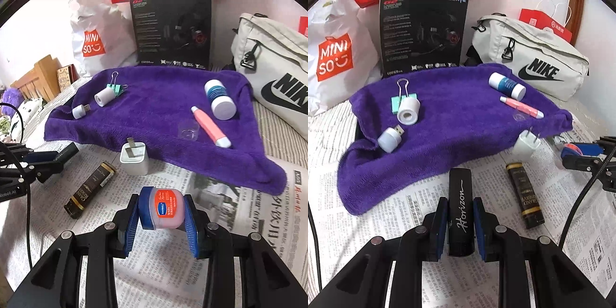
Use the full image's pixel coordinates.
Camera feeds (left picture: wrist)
How far away does the lip balm jar located at (164, 207) sit from the point where this was shot? Answer: Roughly 4.0 inches
Which of the two, the spot at (258, 240) or the spot at (246, 129), is further from the camera? Answer: The spot at (246, 129)
Estimate the camera's range to the white charger located at (134, 157). Answer: Roughly 5.9 inches
Distance from the white charger located at (134, 157) to the lip balm jar located at (164, 207)? Answer: Roughly 2.6 inches
